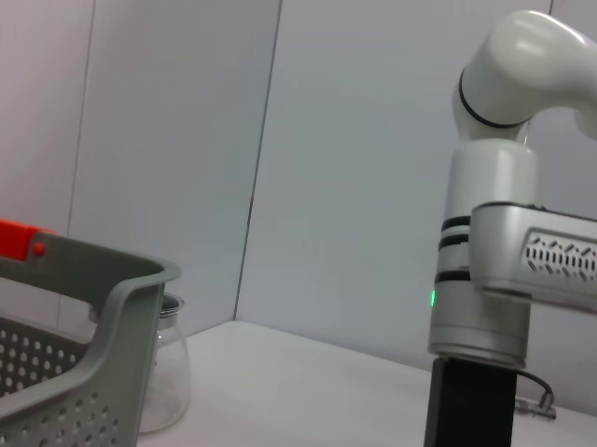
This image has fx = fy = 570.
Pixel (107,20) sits 56 cm from the camera.
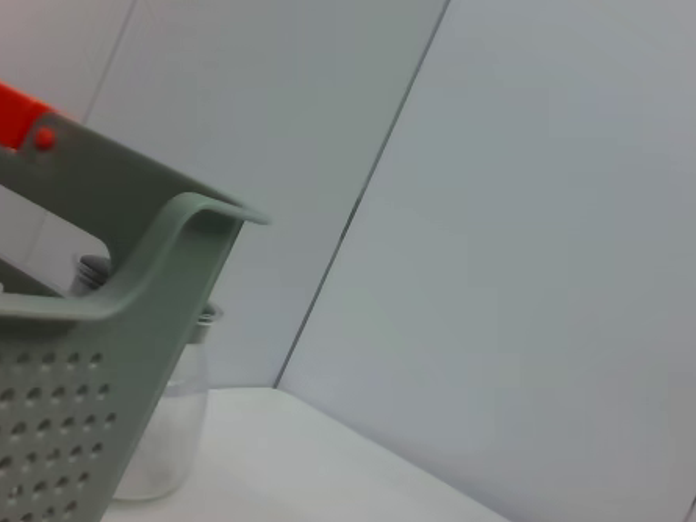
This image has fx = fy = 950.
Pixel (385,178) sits 92 cm from the camera.
